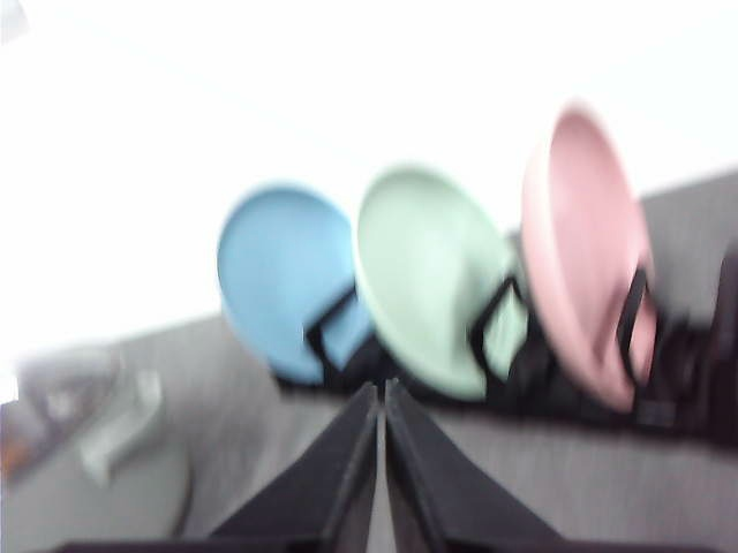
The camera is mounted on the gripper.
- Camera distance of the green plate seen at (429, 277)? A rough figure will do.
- It's roughly 0.46 m from the lens.
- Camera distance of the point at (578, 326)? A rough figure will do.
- It's roughly 0.30 m from the lens.
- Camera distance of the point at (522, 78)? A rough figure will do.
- It's roughly 0.66 m from the lens.
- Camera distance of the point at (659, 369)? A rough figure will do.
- It's roughly 0.36 m from the lens.
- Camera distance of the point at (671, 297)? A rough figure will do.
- It's roughly 0.47 m from the lens.
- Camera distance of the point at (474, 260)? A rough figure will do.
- It's roughly 0.49 m from the lens.
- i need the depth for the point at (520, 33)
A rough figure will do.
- Its depth is about 0.64 m.
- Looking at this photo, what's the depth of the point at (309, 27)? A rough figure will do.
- Its depth is about 0.68 m.
